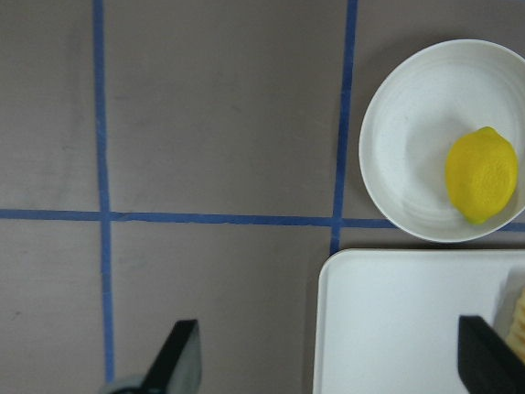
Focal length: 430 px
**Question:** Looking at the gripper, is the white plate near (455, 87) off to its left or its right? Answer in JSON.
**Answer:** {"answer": "right"}

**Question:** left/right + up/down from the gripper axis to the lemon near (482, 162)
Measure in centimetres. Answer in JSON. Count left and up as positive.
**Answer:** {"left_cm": -15.8, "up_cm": 4.3}

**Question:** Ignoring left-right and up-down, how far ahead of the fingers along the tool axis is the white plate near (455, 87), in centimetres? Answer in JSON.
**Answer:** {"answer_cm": 27.7}

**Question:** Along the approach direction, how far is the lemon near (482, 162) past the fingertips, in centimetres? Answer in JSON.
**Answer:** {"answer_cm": 23.3}

